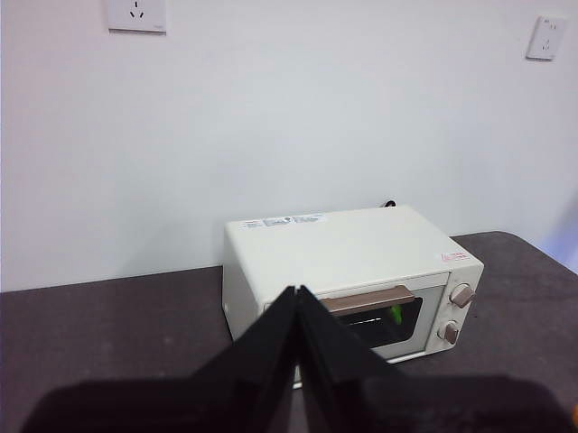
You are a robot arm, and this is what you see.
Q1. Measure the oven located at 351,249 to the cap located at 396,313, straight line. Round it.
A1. 0.12 meters.

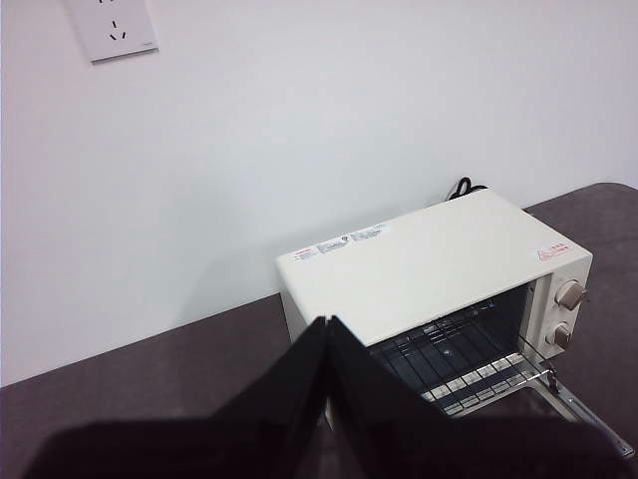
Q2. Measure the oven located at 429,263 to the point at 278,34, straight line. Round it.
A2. 0.40 meters.

